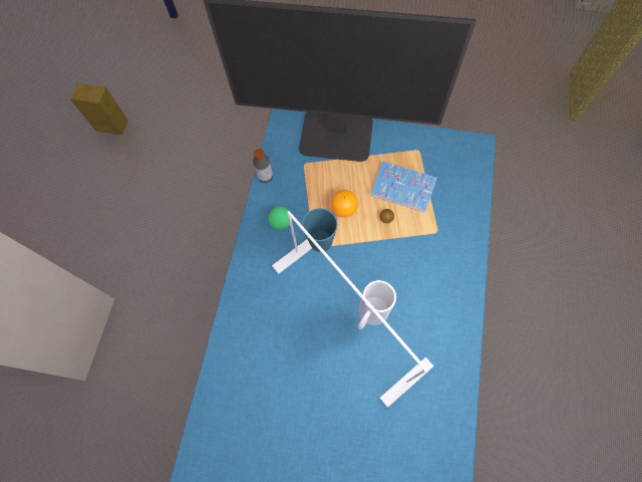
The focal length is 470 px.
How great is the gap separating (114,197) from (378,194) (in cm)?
168.5

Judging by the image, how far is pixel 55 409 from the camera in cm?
212.3

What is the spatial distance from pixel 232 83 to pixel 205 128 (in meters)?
1.40

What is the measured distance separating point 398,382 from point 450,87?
767mm

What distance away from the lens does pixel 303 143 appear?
4.862 ft

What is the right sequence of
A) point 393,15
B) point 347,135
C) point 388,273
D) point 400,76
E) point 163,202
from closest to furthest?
point 393,15, point 400,76, point 388,273, point 347,135, point 163,202

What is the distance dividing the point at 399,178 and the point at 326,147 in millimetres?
249

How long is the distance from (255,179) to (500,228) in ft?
4.75

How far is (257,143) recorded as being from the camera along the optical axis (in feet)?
8.56

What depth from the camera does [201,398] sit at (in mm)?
1222

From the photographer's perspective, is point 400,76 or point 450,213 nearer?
point 400,76

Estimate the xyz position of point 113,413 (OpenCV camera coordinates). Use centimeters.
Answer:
(-92.5, 76.8, 211.0)

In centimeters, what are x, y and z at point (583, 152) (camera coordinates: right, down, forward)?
(140.3, -47.5, 252.8)

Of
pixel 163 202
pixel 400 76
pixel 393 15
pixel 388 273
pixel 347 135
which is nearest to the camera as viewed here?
pixel 393 15

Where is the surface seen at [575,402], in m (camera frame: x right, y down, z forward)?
(1.114, 0.705, 2.071)

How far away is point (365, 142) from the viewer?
1.48 m

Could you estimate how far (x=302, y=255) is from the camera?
1.35 metres

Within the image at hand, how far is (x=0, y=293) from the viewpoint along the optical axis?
1.56 meters

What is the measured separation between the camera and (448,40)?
1.08 m

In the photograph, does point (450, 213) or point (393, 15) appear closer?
point (393, 15)

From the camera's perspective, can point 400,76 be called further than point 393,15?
Yes

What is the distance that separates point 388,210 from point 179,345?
4.406ft

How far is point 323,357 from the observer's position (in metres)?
1.25
